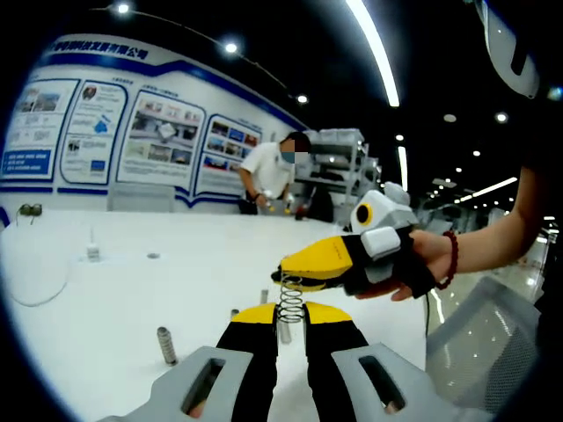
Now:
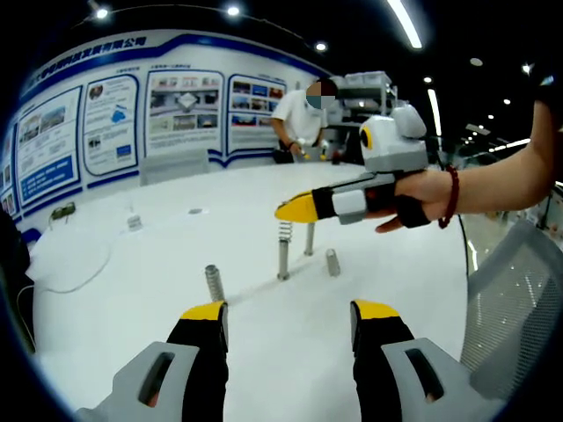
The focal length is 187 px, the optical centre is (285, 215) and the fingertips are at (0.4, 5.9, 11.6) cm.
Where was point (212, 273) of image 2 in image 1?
[164, 335]
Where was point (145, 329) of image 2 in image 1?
[100, 373]
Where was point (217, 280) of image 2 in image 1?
[168, 342]
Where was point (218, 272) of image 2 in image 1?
[169, 335]
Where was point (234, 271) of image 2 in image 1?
[186, 330]
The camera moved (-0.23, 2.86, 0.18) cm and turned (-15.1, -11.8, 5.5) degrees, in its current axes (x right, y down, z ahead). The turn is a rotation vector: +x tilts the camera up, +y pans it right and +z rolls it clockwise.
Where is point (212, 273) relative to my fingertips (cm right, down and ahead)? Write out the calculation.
Same point in image 1: (164, 335)
Lens distortion: too large to triangulate
Depth ~ 17.1 cm
Right of the camera ~ -7.4 cm
Down from the camera ~ 5.8 cm
From the fingertips = (right, down, depth) - fingertips = (-7.4, 5.8, 17.1) - (0.4, 5.9, 11.6) = (-7.8, -0.1, 5.5) cm
Between the fingers? no
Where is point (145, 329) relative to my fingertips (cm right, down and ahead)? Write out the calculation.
Same point in image 1: (100, 373)
Lens distortion: too large to triangulate
Depth ~ 13.7 cm
Right of the camera ~ -16.0 cm
Down from the camera ~ 12.9 cm
From the fingertips = (right, down, depth) - fingertips = (-16.0, 12.9, 13.7) - (0.4, 5.9, 11.6) = (-16.4, 7.0, 2.1) cm
Between the fingers? no
